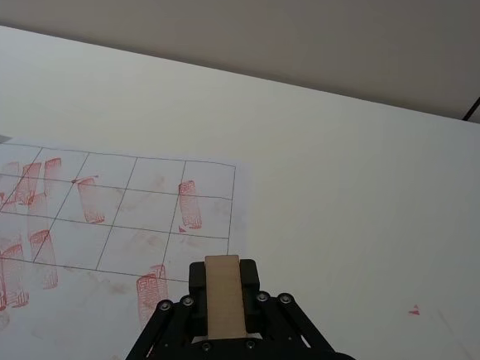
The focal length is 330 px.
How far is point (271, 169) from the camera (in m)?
0.26
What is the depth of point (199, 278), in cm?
16.4
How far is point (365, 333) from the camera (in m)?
0.19
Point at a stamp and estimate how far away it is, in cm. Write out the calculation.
Location: (225, 309)
Opposite edges: (206, 298), (242, 296)
Apparent span = √((242 - 206)² + (298 - 296)²) = 36 px
Physical span ≈ 1.8 cm
Depth = focal length × physical span / apparent span = 330 × 1.8 / 36 = 16.5 cm
